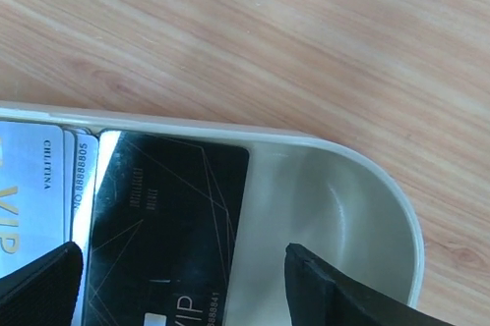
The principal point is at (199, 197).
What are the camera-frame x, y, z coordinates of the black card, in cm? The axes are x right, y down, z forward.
(-1.0, -0.6, 15.5)
